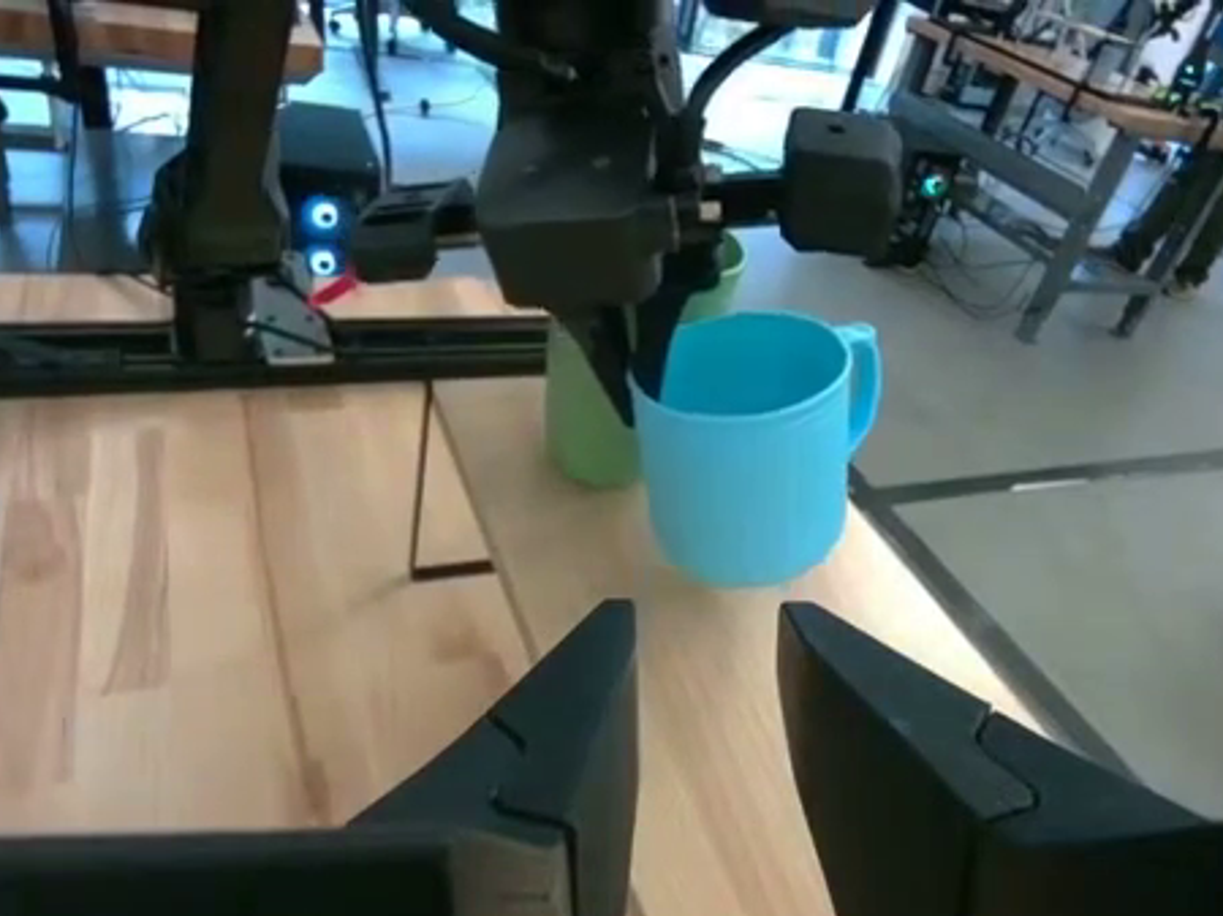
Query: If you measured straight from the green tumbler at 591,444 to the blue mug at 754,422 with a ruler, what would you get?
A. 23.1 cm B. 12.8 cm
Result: B
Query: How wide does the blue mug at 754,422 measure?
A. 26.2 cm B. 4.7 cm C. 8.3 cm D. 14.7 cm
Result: C
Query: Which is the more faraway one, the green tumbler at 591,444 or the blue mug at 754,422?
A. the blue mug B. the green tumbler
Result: B
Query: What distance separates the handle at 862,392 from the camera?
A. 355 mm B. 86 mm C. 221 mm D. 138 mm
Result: A
